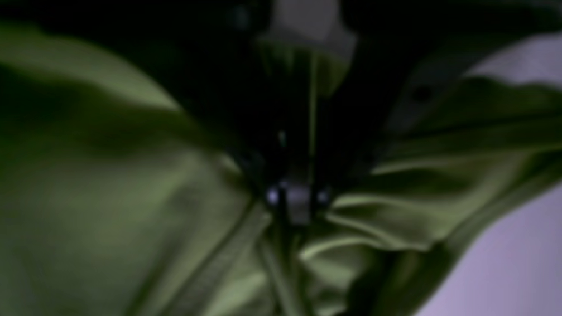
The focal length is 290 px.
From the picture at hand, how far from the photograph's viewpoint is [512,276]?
0.500 ft

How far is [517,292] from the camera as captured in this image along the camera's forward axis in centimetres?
15.3

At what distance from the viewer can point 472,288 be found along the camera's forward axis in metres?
0.149

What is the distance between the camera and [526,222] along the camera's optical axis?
0.153 meters

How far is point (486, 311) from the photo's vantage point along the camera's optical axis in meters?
0.151

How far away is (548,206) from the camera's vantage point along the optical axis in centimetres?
15.4

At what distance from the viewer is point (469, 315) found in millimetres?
149

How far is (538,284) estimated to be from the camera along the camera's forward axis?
0.155 meters

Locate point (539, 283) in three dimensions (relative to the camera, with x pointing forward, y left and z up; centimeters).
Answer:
(15.5, -14.5, -7.1)

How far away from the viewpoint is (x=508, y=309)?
153 mm
